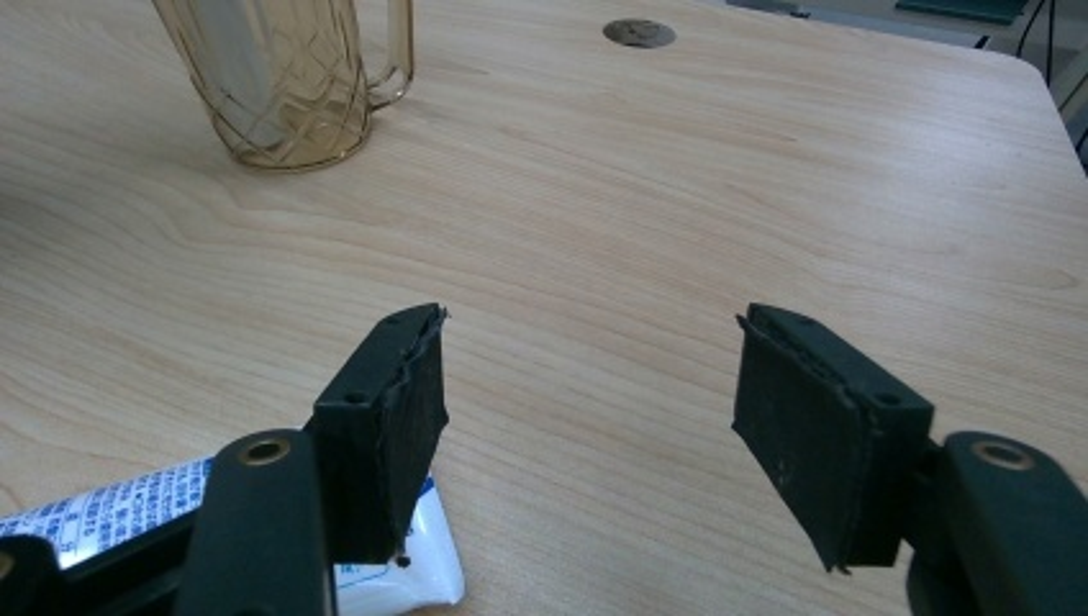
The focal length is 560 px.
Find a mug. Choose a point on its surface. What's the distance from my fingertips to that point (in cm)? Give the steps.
Where the fingertips would meet: at (587, 340), depth: about 11.2 cm
Mug: at (293, 96), depth: about 23.7 cm
Forward = object depth - fingertip depth = 23.7 - 11.2 = 12.5 cm
Right of the fingertips: about -11.5 cm
Down from the fingertips: about -9.7 cm
Distance = sqrt(forward^2 + right^2 + down^2) = sqrt(12.5^2 + (-11.5)^2 + (-9.7)^2) = 19.6 cm
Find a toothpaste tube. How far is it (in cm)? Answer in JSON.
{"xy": [93, 519], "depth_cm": 11.7}
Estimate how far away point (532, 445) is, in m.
0.17
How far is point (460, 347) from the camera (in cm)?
19.0
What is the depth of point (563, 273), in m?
0.22
